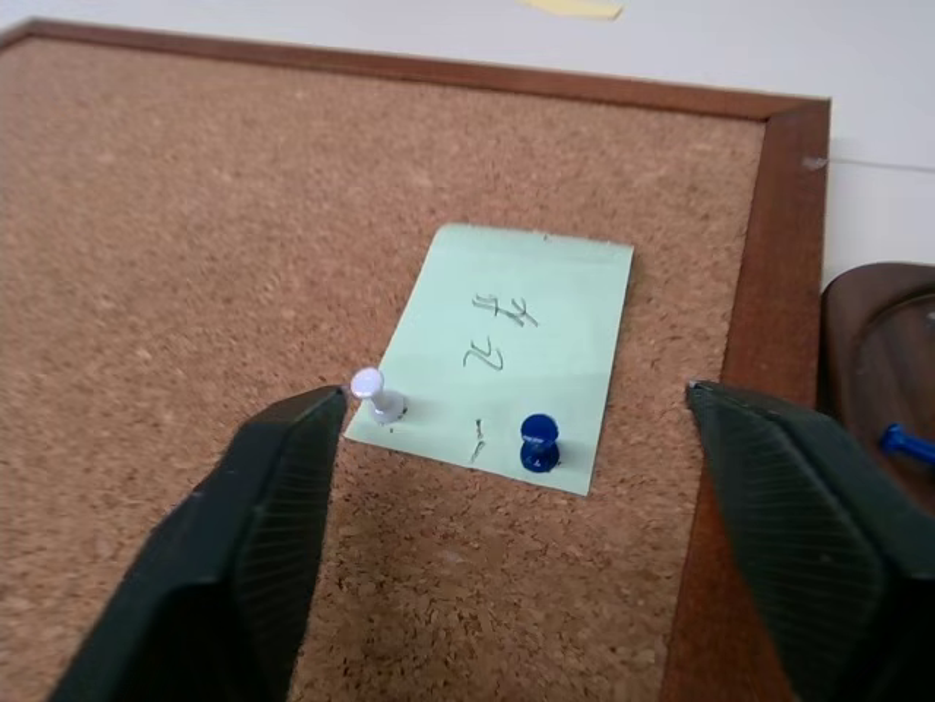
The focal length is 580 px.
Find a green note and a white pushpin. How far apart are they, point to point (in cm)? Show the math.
Green note: pixel (517, 347), depth ≈ 13.1 cm
White pushpin: pixel (371, 392), depth ≈ 11.3 cm
Offset across the image ≈ 3.2 cm
Depth offset = 13.1 - 11.3 = 1.8 cm
Distance = √(offset across the image² + depth offset²) = √(3.2² + 1.8²) = 3.7 cm
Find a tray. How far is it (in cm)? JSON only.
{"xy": [877, 344], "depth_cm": 12.6}
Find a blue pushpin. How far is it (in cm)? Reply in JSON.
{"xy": [539, 443], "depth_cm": 10.3}
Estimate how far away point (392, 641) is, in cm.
9.2
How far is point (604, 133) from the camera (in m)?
0.189
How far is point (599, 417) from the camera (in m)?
0.117
